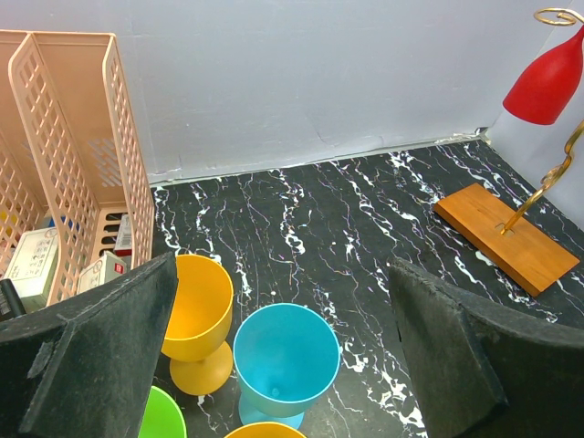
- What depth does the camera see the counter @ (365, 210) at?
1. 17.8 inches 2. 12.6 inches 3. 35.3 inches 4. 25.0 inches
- 4
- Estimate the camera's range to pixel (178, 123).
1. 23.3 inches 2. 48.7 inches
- 1
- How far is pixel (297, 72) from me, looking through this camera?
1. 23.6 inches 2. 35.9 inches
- 1
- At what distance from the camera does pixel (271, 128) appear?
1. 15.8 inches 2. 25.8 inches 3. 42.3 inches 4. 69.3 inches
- 2
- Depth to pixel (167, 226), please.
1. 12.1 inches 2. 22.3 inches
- 2
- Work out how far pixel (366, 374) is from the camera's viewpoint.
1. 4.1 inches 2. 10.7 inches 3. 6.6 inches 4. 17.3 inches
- 4
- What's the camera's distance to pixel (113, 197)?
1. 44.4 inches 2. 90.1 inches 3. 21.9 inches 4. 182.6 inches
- 3
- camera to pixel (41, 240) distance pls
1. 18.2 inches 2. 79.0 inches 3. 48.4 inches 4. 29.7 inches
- 1
